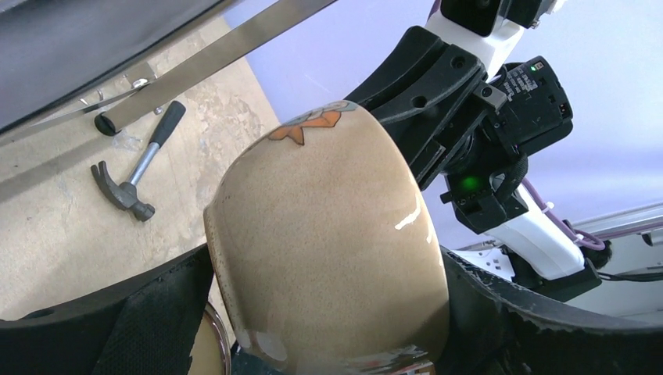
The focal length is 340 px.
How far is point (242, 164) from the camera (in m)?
0.11
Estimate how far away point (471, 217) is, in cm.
32.1
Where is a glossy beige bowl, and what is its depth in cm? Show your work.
Location: (323, 240)
Endpoints: (219, 282), (429, 217)
Apparent span = sqrt((429 - 219)^2 + (282 - 217)^2) = 220 px
True span: about 6.7 cm
Depth = focal length * true span / apparent span = 340 * 6.7 / 220 = 10.4 cm
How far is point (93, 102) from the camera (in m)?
0.32
